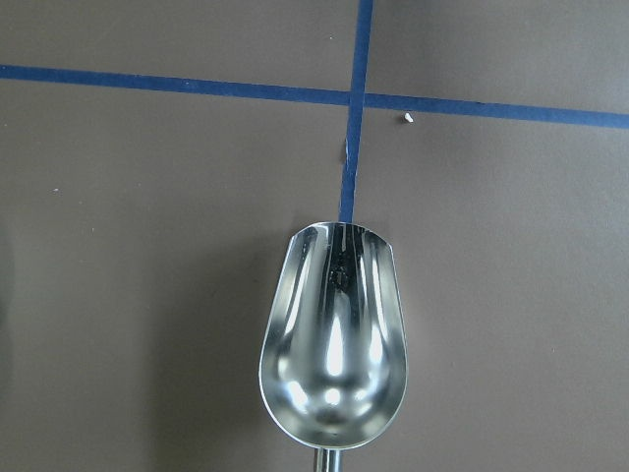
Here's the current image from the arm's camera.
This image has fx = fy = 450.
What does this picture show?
It shows a polished metal scoop seen from above, over a dull grey-brown surface with blue lines on it.
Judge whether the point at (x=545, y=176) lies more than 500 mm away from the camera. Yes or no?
No.
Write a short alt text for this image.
A shiny metal scoop above a grey-brown surface marked with crossing blue lines.
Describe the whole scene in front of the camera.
A shiny metal scoop points up from the bottom of the view over a plain grey-brown surface. Two dark blue lines cross on the surface near the top, and a tiny white speck lies close to where they meet.
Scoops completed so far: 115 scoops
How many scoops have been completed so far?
115 scoops
